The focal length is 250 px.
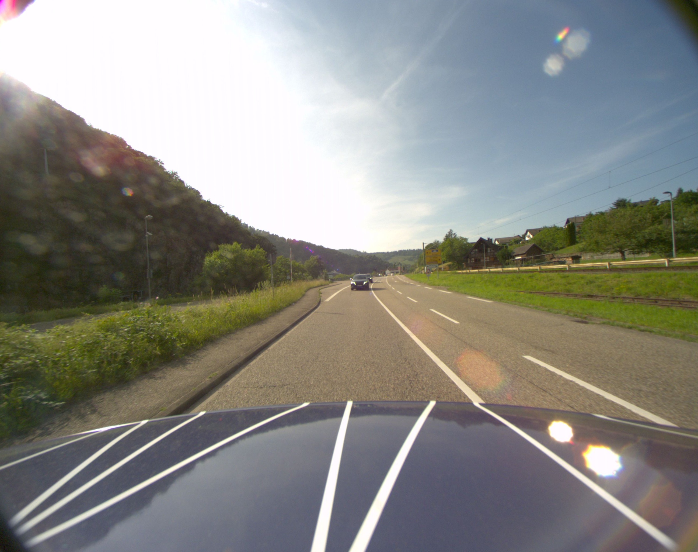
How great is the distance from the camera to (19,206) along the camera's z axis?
5615 cm

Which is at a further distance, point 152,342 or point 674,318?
point 674,318

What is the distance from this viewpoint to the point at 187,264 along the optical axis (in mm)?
78120

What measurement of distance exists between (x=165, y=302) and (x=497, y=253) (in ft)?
242

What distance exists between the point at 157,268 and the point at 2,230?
27.6 meters

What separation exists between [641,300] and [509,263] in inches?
2199

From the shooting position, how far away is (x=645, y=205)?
181ft

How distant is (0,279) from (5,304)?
512 cm

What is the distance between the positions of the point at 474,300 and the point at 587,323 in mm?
6666

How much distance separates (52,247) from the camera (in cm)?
5940

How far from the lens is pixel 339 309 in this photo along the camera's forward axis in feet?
39.9

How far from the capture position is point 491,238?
257ft

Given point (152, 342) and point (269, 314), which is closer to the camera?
point (152, 342)

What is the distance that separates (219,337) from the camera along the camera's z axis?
6175 millimetres

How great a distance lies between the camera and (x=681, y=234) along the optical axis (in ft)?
76.8

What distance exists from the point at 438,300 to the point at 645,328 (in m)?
9.05

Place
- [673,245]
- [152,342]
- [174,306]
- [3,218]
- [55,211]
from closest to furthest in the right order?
[152,342] < [174,306] < [673,245] < [3,218] < [55,211]

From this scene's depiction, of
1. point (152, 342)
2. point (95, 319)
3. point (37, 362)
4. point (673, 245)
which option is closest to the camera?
point (37, 362)

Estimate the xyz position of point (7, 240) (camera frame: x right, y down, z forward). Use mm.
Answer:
(-73185, -8050, 52300)

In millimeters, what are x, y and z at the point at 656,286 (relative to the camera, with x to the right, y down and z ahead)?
(13693, 345, 10969)

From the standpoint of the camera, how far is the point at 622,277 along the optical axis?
1342 cm

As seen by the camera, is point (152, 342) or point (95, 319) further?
point (95, 319)

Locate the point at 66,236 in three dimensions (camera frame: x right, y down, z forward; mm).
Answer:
(-71539, -10656, 61765)
